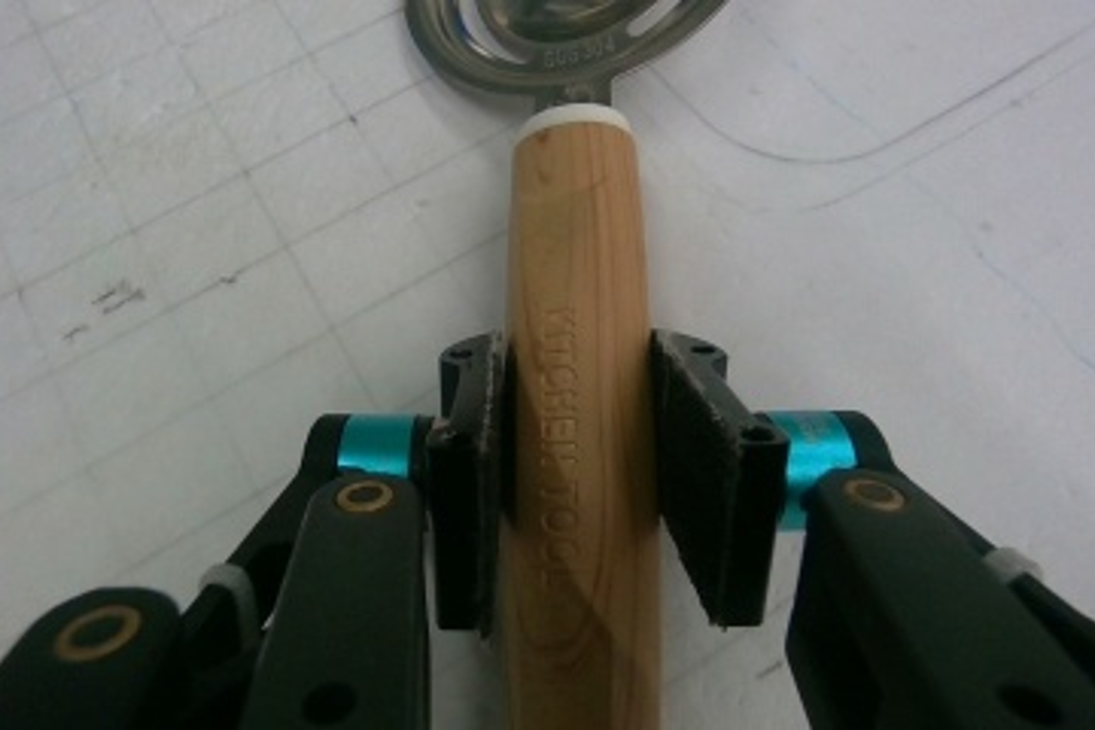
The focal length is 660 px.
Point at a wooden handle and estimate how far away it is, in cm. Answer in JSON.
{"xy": [582, 549], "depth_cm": 8.0}
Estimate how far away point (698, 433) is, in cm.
7.5
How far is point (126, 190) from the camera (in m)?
0.128
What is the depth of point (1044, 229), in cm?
11.7
